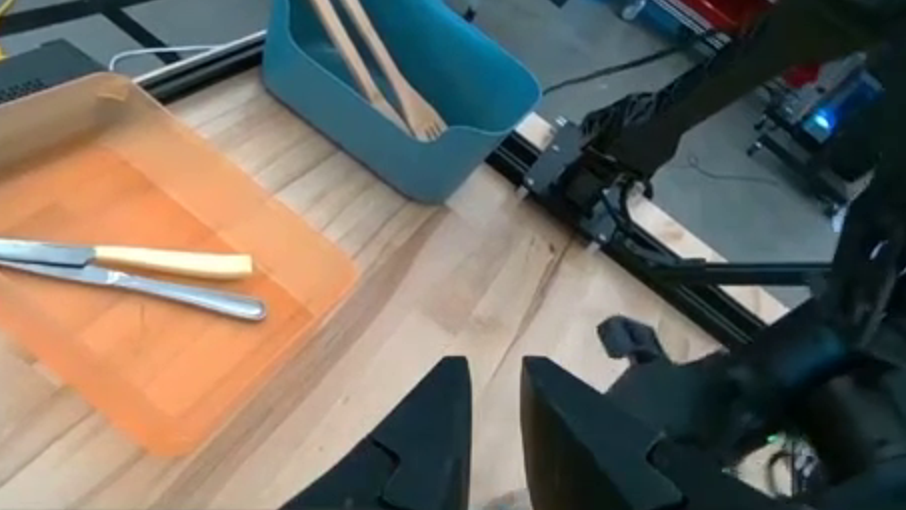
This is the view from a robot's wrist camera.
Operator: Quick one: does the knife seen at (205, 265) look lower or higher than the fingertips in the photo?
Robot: In the photo, the knife seen at (205, 265) appears higher than the fingertips.
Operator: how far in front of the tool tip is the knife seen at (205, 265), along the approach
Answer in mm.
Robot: 362 millimeters in the pointing direction.
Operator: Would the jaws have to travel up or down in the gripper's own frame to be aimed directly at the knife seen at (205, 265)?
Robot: It's down in the gripper's frame.
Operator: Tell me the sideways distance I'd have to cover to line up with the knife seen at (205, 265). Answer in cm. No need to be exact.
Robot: Just about 19 centimeters left.
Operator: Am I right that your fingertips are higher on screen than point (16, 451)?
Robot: Yes.
